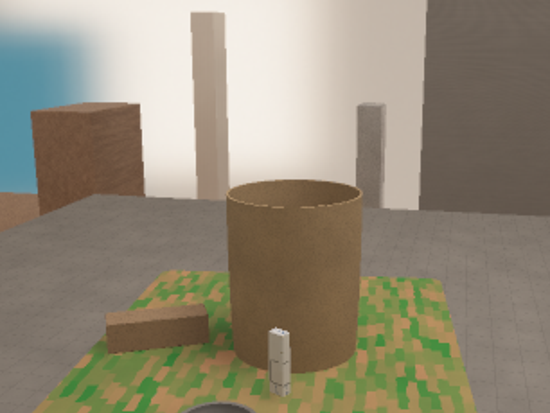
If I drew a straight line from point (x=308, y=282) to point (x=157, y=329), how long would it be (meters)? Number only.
0.181
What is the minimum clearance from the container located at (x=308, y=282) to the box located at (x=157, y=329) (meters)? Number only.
0.026
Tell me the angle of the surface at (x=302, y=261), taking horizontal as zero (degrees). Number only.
89
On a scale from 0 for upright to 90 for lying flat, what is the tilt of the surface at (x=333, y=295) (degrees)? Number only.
1
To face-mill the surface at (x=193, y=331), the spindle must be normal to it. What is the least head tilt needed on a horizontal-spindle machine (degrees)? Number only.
0
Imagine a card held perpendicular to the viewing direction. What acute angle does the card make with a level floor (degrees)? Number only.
77
